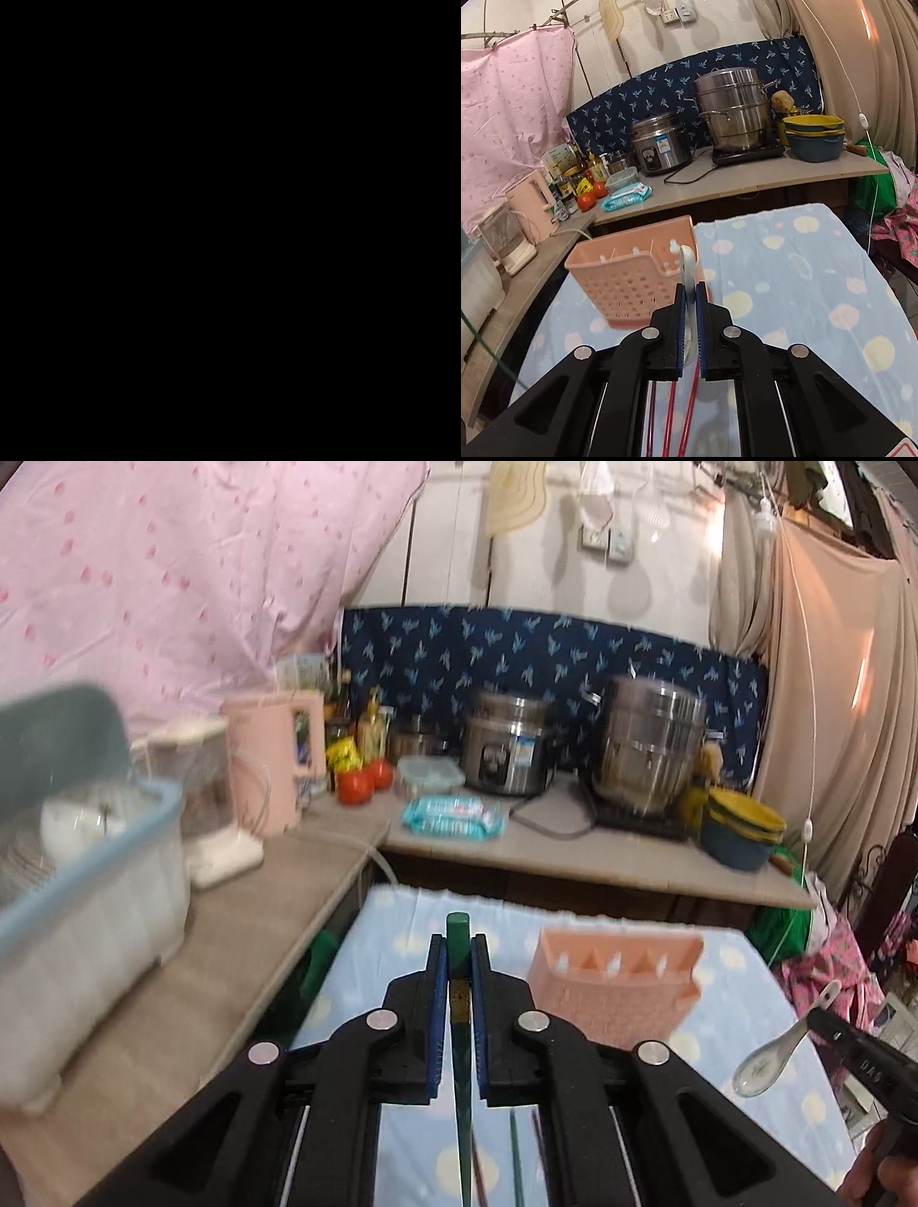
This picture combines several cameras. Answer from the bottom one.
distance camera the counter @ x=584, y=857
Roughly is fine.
0.74 m

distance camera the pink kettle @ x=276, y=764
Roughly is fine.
0.60 m

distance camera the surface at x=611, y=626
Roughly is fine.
0.99 m

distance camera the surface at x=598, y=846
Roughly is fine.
0.80 m

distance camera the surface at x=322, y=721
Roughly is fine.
0.62 m

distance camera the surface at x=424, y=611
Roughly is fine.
1.07 m

